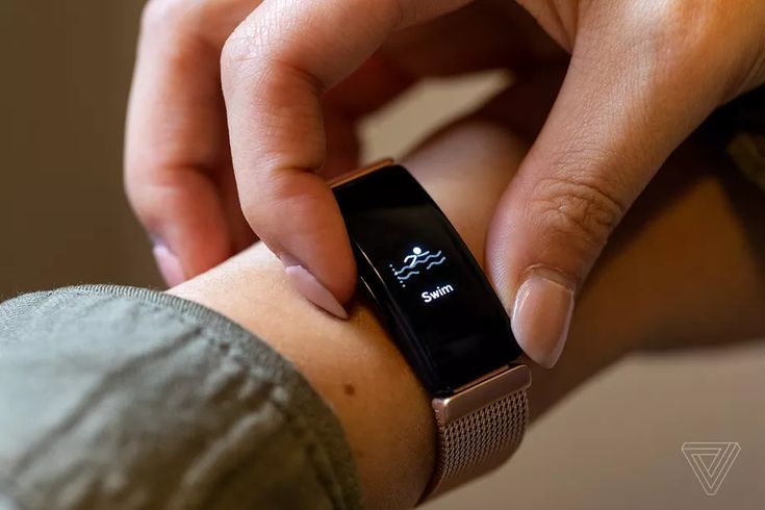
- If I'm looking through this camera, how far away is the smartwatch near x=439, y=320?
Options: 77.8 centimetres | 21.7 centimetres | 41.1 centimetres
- 21.7 centimetres
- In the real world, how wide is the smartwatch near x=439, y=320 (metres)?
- 0.018 metres
